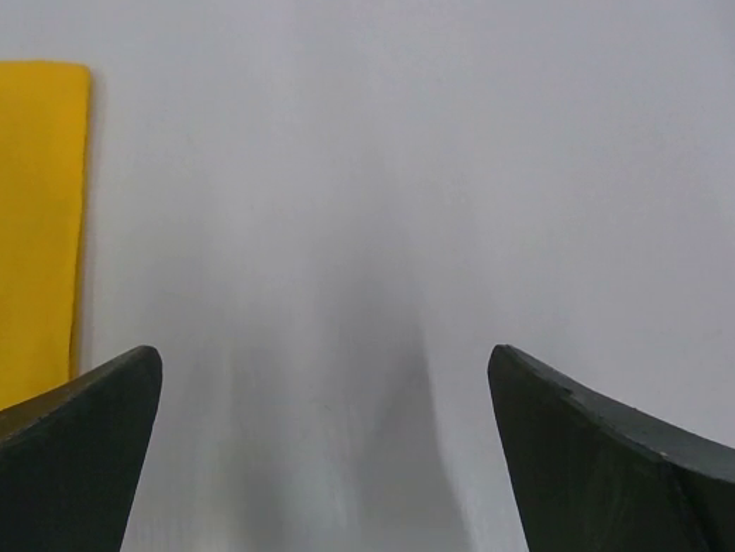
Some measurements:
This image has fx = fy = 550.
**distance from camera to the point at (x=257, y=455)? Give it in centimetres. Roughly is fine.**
17

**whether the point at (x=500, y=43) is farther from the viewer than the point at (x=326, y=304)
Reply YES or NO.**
YES

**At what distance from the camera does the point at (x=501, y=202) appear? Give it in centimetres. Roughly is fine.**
22

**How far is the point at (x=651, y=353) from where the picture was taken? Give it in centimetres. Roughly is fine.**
21

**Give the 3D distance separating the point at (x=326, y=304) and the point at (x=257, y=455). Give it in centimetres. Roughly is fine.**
6

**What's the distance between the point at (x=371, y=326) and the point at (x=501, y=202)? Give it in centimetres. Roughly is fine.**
7

